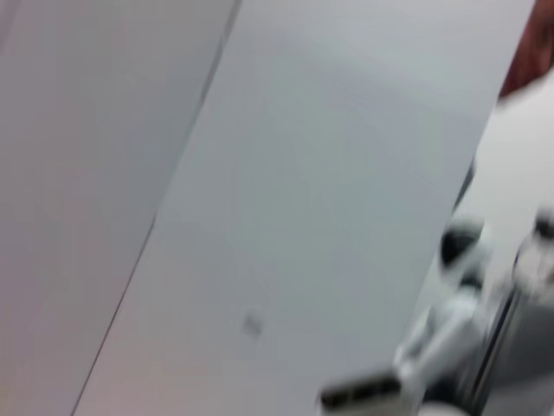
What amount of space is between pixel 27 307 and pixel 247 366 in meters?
0.33

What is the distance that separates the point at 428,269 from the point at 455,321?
1.16 meters

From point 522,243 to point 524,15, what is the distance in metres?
1.83

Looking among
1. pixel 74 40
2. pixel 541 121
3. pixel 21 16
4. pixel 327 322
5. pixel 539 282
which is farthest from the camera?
pixel 541 121

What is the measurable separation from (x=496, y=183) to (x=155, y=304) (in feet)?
6.60

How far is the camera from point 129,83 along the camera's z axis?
0.58m

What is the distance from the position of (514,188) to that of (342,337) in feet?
6.27

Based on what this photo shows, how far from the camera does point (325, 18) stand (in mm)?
769

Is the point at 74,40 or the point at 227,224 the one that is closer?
the point at 74,40

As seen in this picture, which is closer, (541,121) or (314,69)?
(314,69)

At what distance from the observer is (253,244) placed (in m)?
0.77

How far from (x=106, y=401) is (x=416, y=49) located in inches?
26.77

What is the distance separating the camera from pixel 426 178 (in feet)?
2.49

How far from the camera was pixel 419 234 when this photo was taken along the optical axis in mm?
758

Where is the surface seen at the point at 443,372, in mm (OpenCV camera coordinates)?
(589, 554, 1814)

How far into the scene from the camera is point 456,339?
1778 mm

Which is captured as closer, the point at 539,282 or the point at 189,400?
the point at 189,400

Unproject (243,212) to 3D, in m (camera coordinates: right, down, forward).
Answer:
(-0.040, 0.004, 0.777)

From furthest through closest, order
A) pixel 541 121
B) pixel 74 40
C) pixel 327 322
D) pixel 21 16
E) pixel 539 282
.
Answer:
pixel 541 121, pixel 539 282, pixel 327 322, pixel 74 40, pixel 21 16

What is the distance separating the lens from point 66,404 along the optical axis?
75.7 centimetres

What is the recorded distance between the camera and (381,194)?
0.76 m

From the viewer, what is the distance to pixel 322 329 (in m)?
0.76

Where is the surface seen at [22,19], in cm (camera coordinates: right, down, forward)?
(-19.0, -14.6, 40.7)
